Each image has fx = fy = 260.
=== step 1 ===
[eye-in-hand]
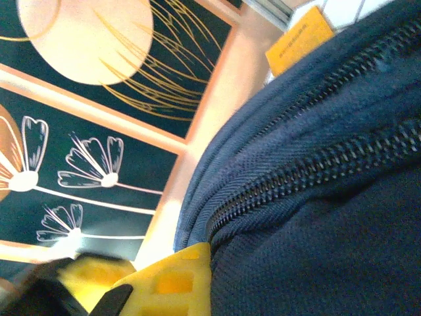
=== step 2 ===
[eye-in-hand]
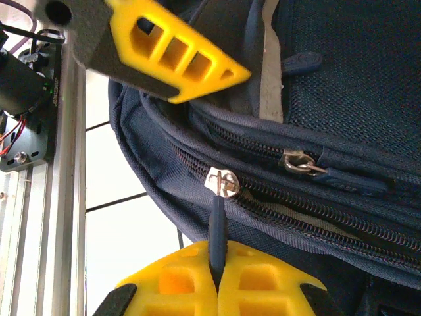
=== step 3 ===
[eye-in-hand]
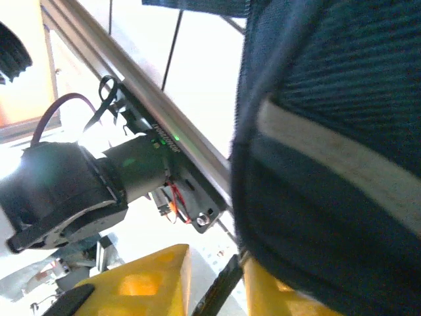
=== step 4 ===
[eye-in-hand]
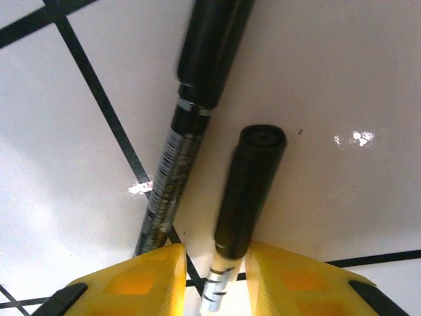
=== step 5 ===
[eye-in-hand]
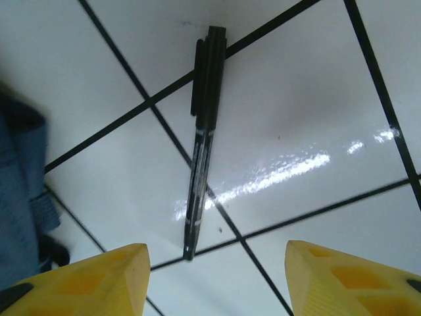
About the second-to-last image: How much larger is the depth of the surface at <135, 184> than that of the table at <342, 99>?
2.1 cm.
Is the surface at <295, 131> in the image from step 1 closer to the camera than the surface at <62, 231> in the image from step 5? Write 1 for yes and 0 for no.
1
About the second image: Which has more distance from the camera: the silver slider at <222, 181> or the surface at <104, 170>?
The surface at <104, 170>.
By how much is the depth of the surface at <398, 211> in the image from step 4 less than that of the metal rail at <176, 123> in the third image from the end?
19.1 cm.
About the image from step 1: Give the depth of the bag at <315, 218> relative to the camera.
6.3 cm.
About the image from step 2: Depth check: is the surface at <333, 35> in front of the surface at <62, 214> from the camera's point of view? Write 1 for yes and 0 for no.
1
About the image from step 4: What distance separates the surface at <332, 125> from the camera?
6.7 cm.
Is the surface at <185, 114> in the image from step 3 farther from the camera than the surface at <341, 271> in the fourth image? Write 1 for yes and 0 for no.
1
